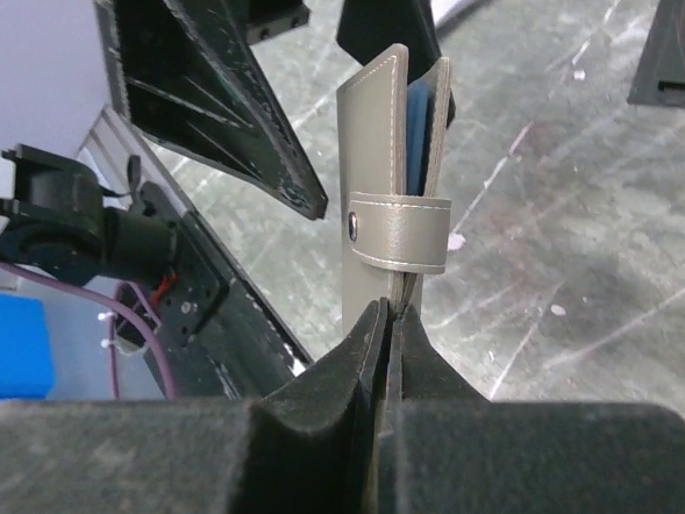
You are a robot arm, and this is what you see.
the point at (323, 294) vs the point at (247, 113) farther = point at (323, 294)
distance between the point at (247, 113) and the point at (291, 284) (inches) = 9.3
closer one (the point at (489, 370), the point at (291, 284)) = point at (489, 370)
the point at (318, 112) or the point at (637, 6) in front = point at (637, 6)
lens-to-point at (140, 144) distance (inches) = 24.3
